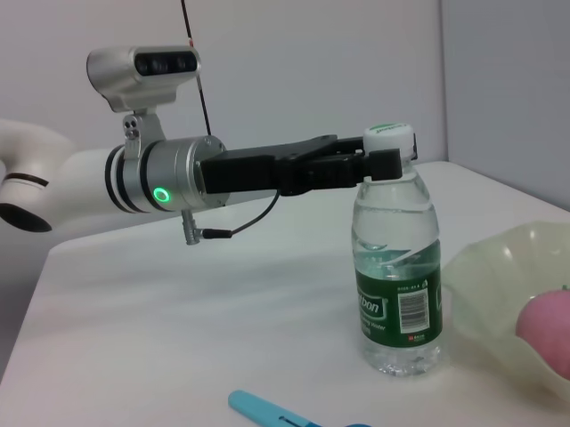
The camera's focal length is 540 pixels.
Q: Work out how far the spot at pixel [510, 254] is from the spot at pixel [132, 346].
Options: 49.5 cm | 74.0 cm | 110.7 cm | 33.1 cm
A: 33.1 cm
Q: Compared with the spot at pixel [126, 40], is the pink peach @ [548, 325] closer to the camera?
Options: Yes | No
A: Yes
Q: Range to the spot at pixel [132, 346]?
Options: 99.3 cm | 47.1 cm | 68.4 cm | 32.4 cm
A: 47.1 cm
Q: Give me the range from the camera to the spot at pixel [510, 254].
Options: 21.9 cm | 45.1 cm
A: 45.1 cm
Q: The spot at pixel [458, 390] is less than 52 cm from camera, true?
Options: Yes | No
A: Yes
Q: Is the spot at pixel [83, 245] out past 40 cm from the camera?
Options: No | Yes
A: Yes
